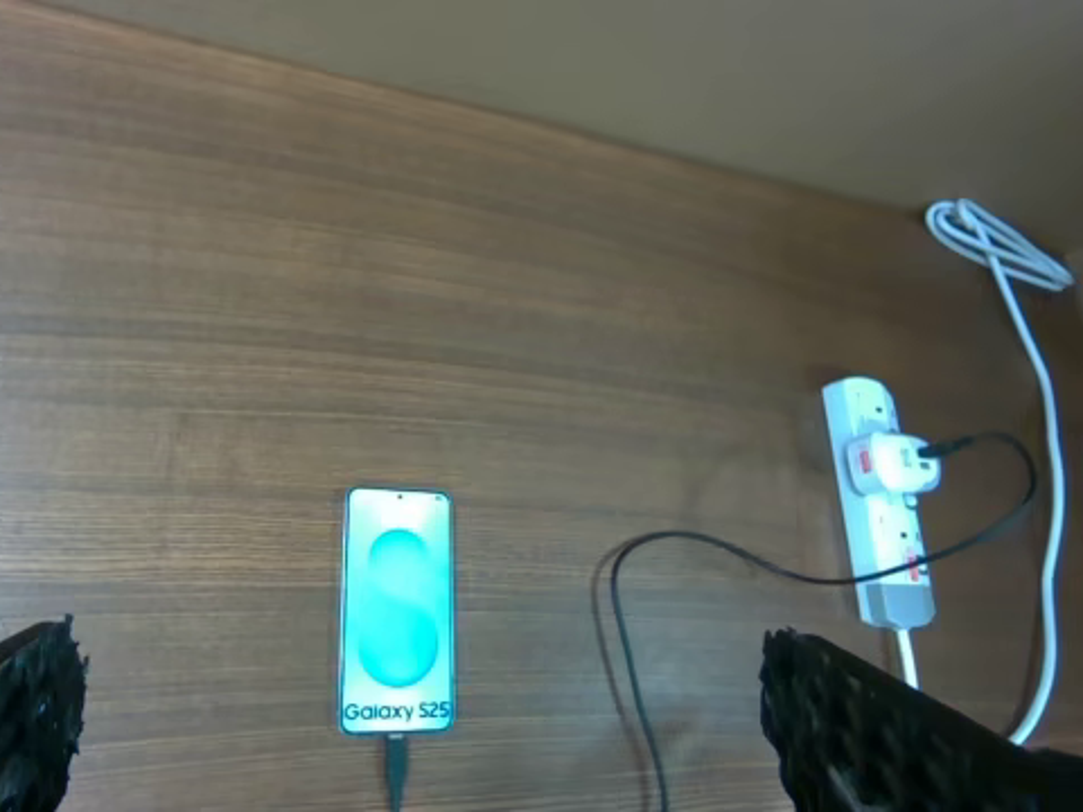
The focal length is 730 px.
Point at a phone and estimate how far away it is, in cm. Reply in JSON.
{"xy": [398, 578], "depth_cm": 45.7}
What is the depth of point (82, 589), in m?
0.401
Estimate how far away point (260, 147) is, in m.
0.525
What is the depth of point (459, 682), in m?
0.457
